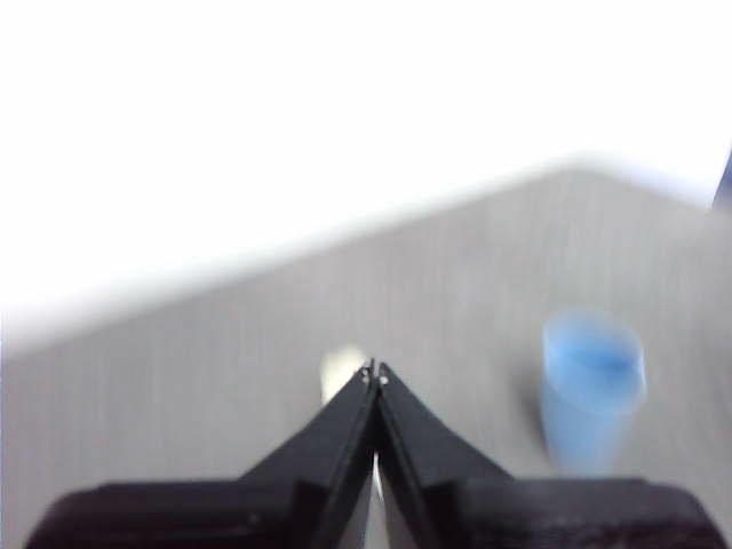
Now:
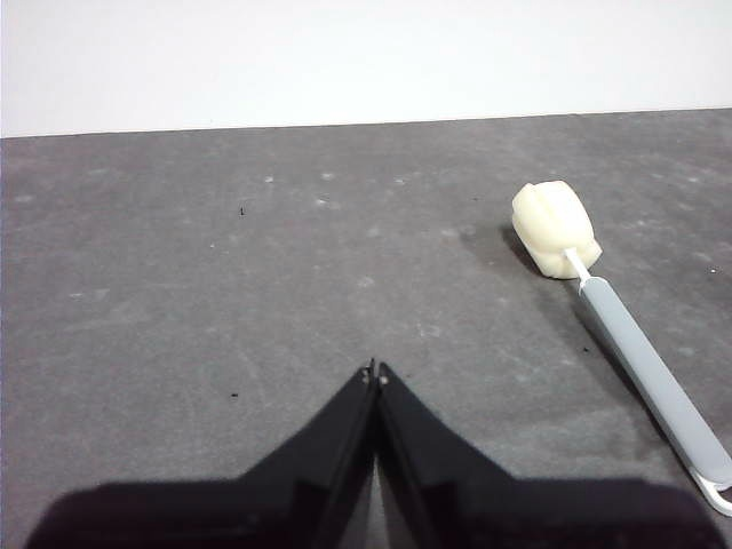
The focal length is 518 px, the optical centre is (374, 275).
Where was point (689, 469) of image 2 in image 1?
out of view
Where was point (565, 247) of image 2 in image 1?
hidden
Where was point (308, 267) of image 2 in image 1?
hidden
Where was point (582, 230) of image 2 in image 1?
hidden
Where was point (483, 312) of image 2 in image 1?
hidden
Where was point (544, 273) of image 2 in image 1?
hidden
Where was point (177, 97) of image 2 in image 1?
out of view
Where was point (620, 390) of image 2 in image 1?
out of view
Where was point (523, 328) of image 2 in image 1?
hidden
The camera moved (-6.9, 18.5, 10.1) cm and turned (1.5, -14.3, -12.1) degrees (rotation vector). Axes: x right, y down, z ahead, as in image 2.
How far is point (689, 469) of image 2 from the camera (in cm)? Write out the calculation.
Same point in image 1: out of view, so can't triangulate
Depth ≈ 25.3 cm
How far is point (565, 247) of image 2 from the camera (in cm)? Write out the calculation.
Same point in image 1: hidden, so can't triangulate
Depth ≈ 38.5 cm
